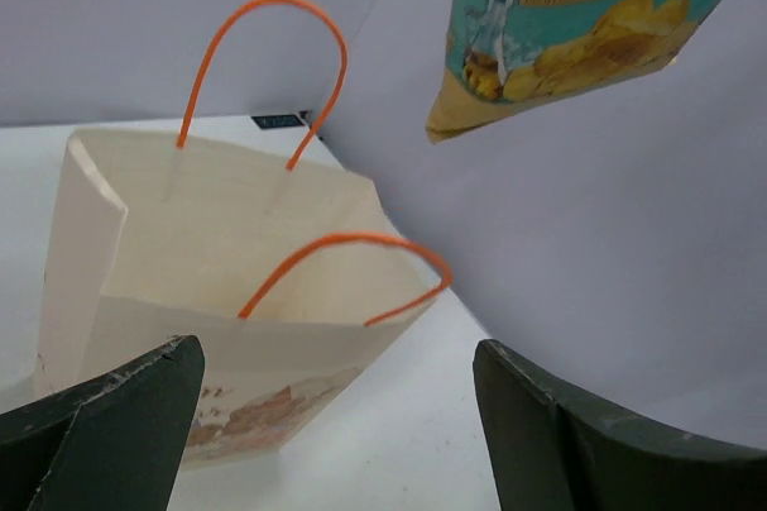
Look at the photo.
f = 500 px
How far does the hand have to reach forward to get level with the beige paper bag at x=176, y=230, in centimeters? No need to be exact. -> Roughly 17cm ahead of the tips.
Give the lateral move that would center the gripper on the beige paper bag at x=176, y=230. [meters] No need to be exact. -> Should be 0.12m left.
